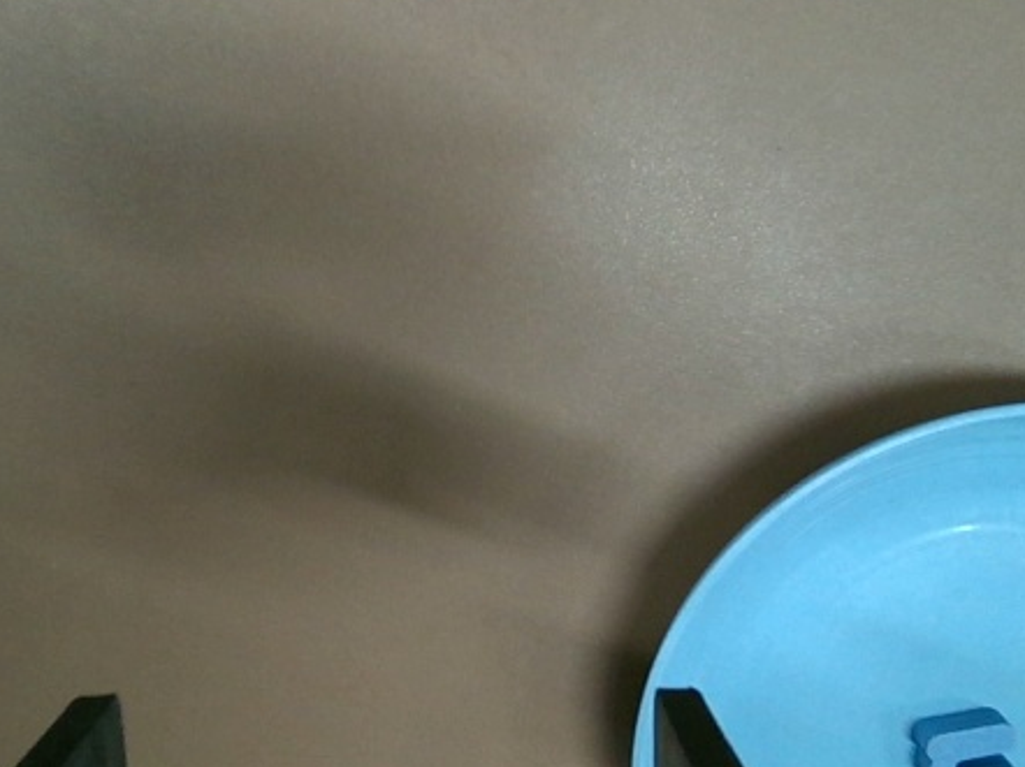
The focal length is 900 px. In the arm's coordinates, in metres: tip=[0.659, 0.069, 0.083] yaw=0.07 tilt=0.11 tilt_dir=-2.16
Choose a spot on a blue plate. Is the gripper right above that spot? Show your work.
Blue plate: at (989, 557)
Spot straight below the gripper: (428, 532)
Error right in the image ~ 0.149 m
Error up in the image ~ -0.003 m
Image right, in the arm's axes = (cos(yaw), sin(yaw)) = (cos(0.07), sin(0.07)) = (0.998, 0.070)
Image up, in the arm's axes = (-sin(yaw), cos(yaw)) = (-0.070, 0.998)
Move = error right * image right + error up * image up = 0.149 * (0.998, 0.070) + (-0.003) * (-0.070, 0.998) = (0.149, 0.007) m
Goal = tip + move = (0.659, 0.069) + (0.149, 0.007) = (0.808, 0.076) m
Distance to move = sqrt(0.149**2 + 0.007**2) = 0.149 m
Lined up (within 0.02 m)? 0.149 >= 0.02, so no
